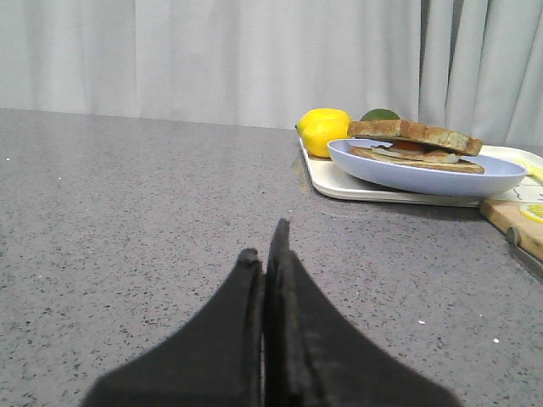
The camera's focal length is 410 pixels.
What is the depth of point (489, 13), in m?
0.75
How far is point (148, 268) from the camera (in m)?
0.30
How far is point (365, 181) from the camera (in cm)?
51.3
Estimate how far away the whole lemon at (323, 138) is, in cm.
57.6
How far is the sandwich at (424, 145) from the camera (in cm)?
49.1
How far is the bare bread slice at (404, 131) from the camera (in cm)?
48.4
